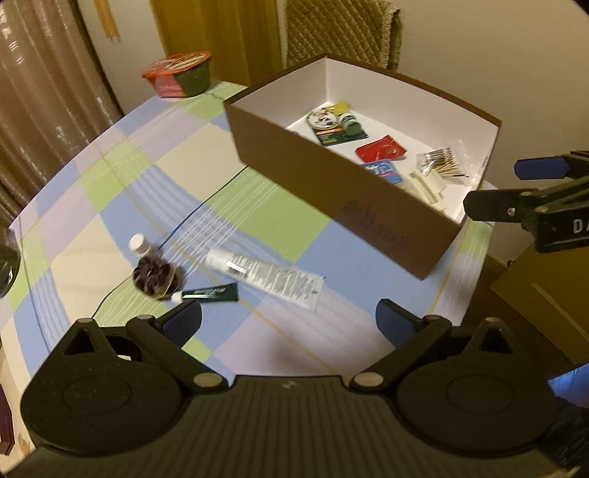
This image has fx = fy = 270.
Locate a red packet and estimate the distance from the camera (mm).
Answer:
(x=381, y=148), 398 millimeters
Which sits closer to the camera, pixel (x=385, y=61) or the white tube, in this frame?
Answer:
the white tube
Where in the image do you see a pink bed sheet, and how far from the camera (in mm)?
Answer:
pink bed sheet not visible
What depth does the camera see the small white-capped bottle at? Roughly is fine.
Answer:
about 322 millimeters
